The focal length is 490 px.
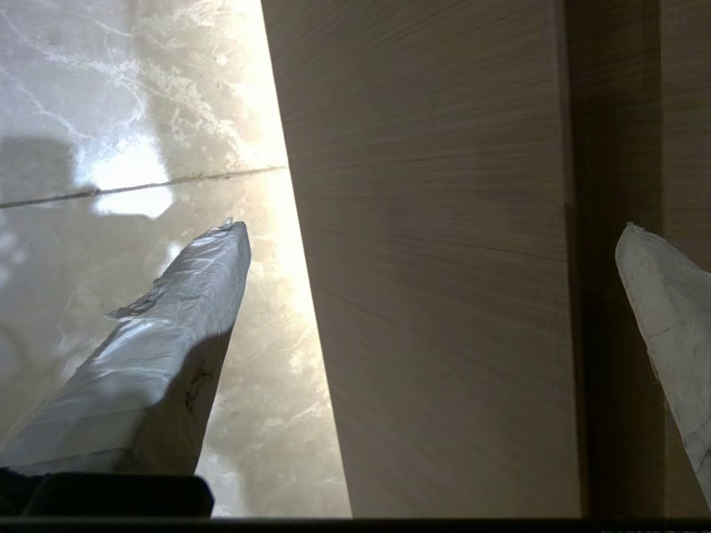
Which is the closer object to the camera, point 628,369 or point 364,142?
point 628,369

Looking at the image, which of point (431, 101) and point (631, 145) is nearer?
point (631, 145)

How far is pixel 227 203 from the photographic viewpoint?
587 mm

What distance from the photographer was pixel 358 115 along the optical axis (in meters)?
0.278

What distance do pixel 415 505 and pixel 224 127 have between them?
0.446 meters

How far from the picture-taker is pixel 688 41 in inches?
4.76

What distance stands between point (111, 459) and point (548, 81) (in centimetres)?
15.9

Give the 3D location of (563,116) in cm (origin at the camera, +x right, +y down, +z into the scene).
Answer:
(6.8, -4.9, 15.6)

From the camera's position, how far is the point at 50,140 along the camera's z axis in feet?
1.657

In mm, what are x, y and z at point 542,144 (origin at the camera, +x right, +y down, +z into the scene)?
(65, -42, 167)

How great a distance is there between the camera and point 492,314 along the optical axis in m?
0.211

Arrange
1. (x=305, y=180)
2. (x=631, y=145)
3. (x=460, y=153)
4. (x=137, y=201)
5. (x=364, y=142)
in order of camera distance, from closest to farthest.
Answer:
(x=631, y=145)
(x=460, y=153)
(x=364, y=142)
(x=305, y=180)
(x=137, y=201)

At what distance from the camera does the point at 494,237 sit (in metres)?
0.199

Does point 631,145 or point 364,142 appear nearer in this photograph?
point 631,145

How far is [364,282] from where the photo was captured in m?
0.319

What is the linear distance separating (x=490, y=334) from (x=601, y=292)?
61mm

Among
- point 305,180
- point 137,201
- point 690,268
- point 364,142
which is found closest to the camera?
point 690,268

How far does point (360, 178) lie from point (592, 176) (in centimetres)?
15.8

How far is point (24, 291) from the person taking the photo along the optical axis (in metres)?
0.510

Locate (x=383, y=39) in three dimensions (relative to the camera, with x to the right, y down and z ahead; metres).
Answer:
(0.014, -0.109, 0.238)

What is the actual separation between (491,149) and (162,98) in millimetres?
459

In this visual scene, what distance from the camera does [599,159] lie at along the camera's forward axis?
152mm

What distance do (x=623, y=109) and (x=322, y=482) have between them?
66.1 cm
